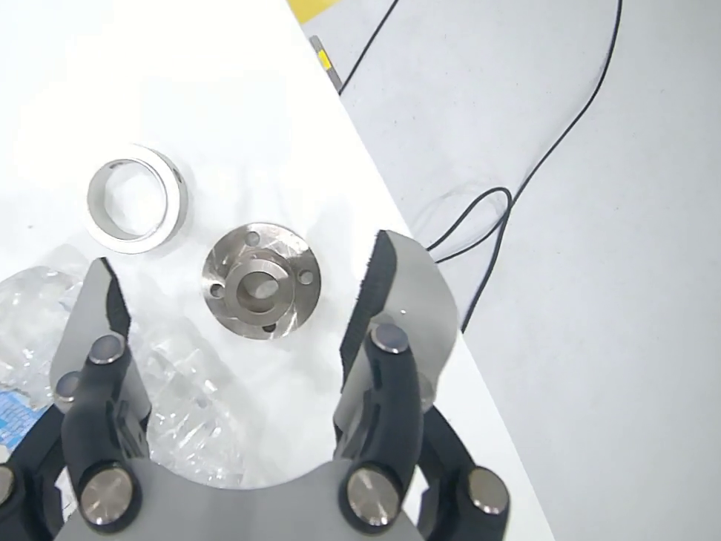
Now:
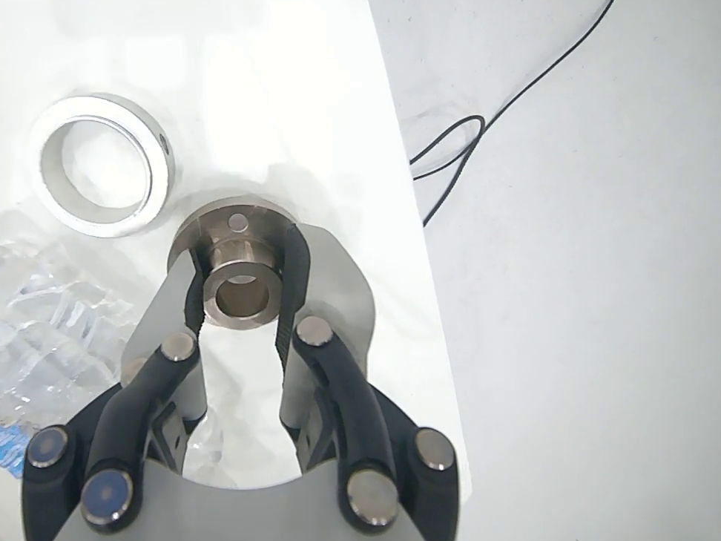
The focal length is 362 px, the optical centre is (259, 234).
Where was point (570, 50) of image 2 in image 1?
[578, 118]
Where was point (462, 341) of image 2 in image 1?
[554, 445]
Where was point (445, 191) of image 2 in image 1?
[488, 266]
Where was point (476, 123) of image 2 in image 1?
[502, 195]
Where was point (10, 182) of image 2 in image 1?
[66, 220]
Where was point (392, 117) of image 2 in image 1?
[349, 136]
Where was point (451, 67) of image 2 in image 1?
[463, 151]
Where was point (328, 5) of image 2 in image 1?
[284, 66]
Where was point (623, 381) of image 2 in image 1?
out of view
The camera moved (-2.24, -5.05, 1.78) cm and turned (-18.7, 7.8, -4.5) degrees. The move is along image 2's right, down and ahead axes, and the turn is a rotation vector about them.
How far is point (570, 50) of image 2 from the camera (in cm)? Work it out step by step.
Match in image 1: (578, 118)
Lens distortion: too large to triangulate
Depth: about 61.7 cm
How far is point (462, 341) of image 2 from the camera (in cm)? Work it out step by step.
Match in image 1: (554, 445)
Lens distortion: too large to triangulate
Depth: about 88.4 cm
